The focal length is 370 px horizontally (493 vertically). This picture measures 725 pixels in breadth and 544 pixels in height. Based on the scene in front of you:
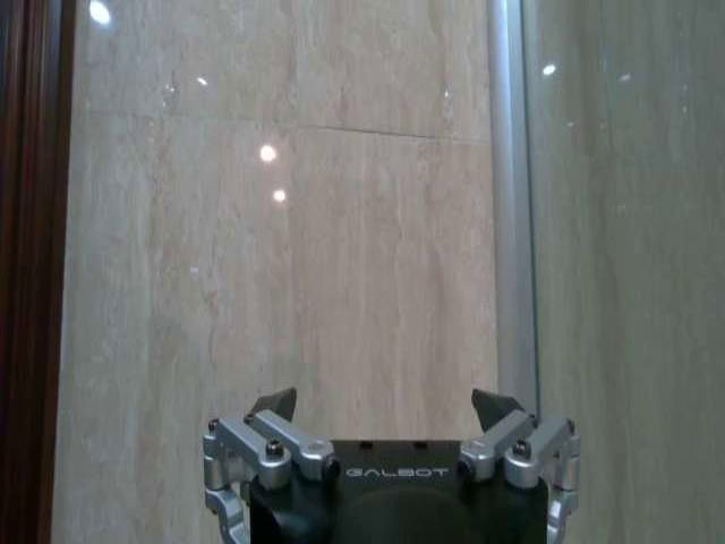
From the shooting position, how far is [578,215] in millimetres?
438

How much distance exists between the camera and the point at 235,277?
1.362 ft

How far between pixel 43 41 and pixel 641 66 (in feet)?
2.39

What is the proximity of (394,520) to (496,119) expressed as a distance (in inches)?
18.10

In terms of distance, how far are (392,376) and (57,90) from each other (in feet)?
1.40

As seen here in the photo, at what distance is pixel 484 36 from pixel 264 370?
42.2 centimetres

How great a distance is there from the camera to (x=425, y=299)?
449 millimetres

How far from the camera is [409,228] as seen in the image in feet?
1.48

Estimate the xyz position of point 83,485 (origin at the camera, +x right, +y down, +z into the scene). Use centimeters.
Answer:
(-29.2, 16.1, 37.7)

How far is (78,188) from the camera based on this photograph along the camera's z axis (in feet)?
1.29

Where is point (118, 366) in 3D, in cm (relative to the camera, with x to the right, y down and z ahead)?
(-26.5, 7.1, 39.0)

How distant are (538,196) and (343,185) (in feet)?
0.76

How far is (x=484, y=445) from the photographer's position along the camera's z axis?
12.7 cm

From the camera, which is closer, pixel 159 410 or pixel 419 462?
pixel 419 462

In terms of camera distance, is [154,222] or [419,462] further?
[154,222]

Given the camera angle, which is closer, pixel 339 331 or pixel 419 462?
pixel 419 462

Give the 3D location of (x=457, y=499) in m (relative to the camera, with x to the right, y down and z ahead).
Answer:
(0.028, 0.051, 0.113)

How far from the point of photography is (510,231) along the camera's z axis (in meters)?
0.46

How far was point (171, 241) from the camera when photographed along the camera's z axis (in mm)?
407

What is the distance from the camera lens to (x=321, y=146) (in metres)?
0.44

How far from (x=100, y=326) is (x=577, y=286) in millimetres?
533
